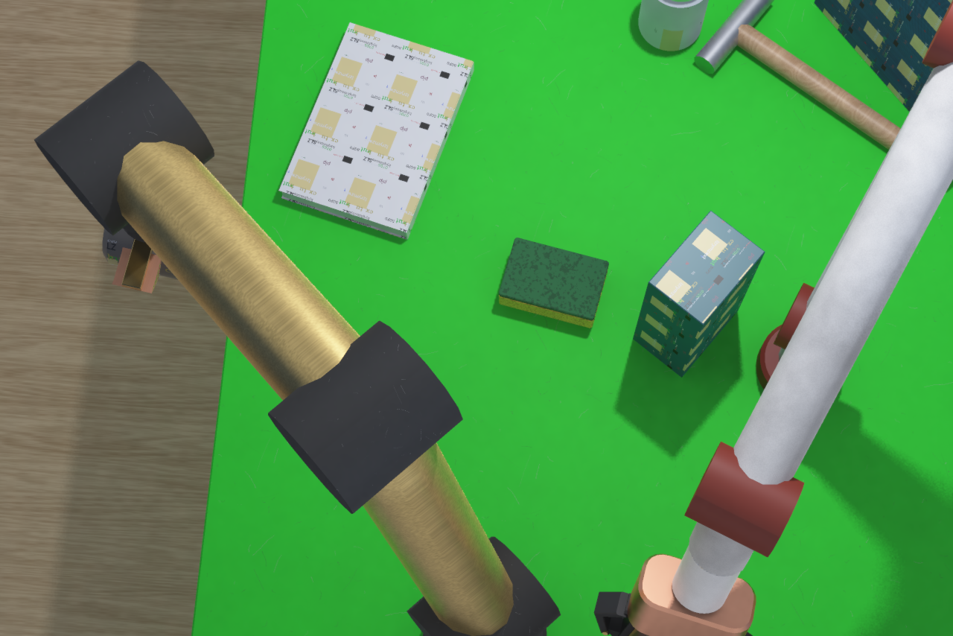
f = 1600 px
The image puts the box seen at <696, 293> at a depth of five feet.
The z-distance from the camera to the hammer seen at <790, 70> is six feet.
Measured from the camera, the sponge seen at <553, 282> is five feet away.
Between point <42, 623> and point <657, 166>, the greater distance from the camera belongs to point <42, 623>.
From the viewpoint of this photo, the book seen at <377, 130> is six feet away.
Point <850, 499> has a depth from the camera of five feet.
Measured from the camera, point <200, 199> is four feet away.
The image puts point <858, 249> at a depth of four feet.
